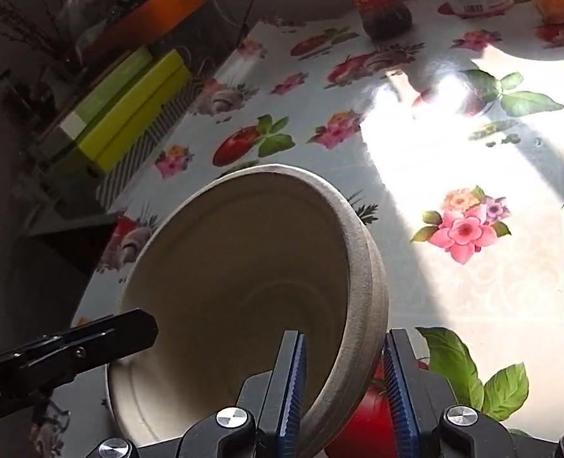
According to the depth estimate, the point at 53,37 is 31.8 in from the camera.
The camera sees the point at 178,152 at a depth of 20.2 in.
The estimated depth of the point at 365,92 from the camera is 14.9 in.
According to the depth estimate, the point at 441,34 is 15.3 in from the camera.
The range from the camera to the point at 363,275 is 4.5 in.
